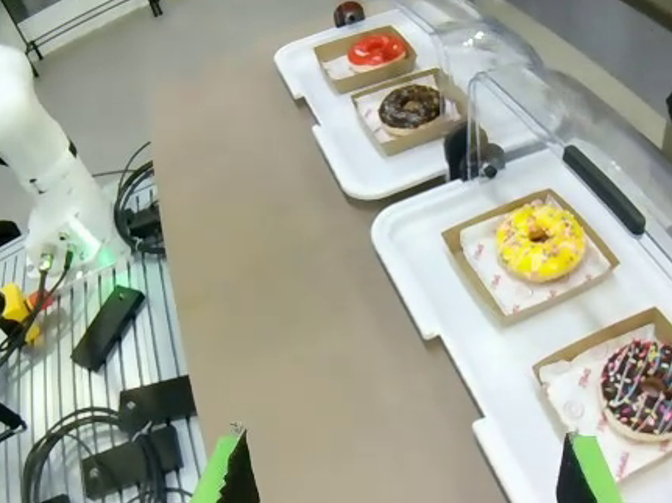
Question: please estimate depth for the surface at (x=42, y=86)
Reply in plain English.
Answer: The camera is separated from the surface at (x=42, y=86) by 123.9 inches.

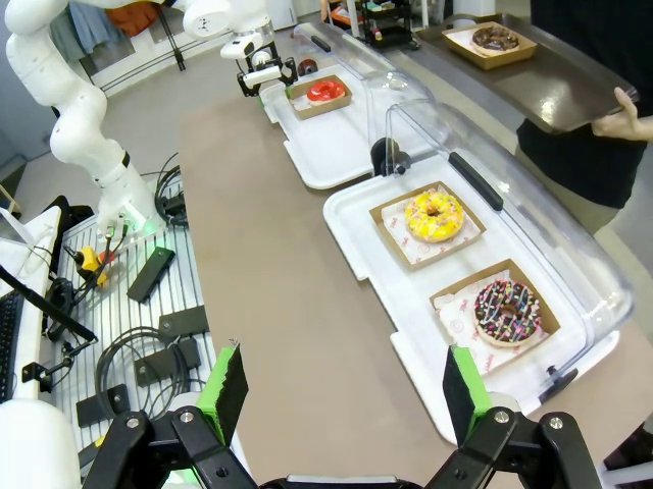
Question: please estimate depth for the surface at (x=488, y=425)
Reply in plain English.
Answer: The camera is separated from the surface at (x=488, y=425) by 3.4 inches.

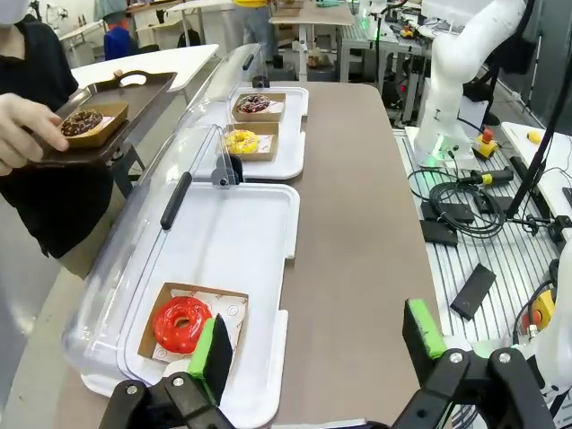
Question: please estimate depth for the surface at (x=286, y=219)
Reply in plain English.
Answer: The camera is separated from the surface at (x=286, y=219) by 24.6 inches.

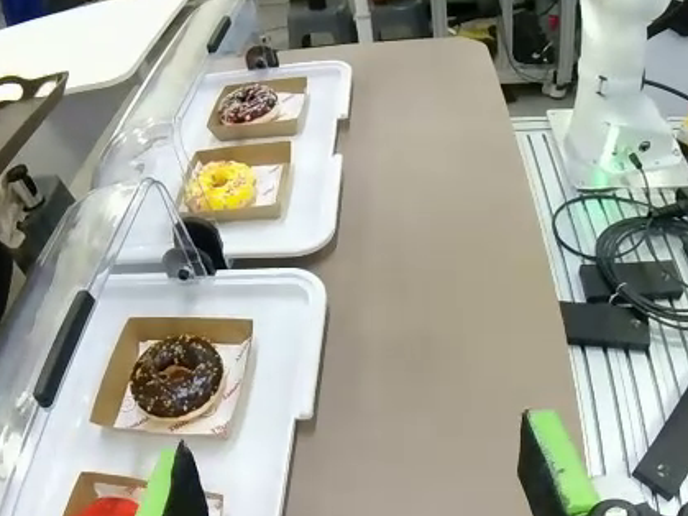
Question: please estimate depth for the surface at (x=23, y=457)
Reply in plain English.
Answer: The camera is separated from the surface at (x=23, y=457) by 18.5 inches.

